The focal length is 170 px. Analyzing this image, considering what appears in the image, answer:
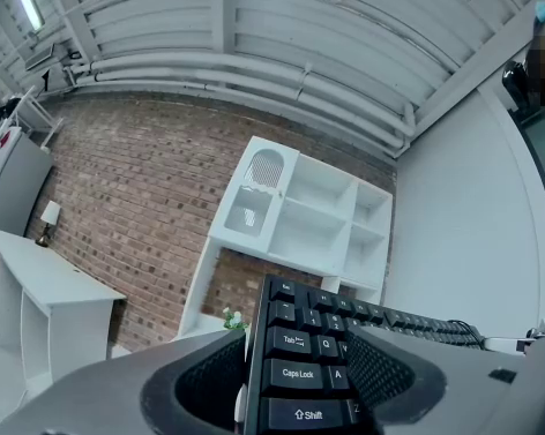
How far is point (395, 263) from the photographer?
1.045 m

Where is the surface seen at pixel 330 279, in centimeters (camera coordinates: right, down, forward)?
(28.6, 30.8, 79.3)

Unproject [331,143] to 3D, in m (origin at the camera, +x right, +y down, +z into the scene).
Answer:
(0.490, -0.642, 1.397)

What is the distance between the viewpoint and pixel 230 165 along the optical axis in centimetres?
120.2

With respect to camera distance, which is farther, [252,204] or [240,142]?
[240,142]

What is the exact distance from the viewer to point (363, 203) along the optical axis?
1008 mm

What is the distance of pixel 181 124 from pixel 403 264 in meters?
2.026

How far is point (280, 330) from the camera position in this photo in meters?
0.094

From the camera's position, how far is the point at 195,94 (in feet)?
4.828

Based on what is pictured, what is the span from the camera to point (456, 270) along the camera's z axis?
57.6cm

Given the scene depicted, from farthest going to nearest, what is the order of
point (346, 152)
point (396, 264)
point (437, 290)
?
point (346, 152) → point (396, 264) → point (437, 290)

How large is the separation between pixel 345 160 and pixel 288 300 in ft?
4.768

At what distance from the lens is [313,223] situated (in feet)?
3.123

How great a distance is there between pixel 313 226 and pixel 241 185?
1.506ft

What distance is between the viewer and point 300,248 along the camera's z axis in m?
0.906

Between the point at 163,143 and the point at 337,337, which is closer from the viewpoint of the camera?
the point at 337,337

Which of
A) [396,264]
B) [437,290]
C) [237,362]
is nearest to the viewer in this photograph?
[237,362]

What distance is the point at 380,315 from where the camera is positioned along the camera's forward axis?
11.3cm

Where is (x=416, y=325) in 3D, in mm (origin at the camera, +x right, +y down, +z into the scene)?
(131, 98, 109)

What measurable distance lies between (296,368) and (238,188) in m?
0.726

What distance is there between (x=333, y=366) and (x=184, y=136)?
5.246 feet

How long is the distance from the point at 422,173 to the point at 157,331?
199.4 centimetres

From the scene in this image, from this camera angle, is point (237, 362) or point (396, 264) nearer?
point (237, 362)
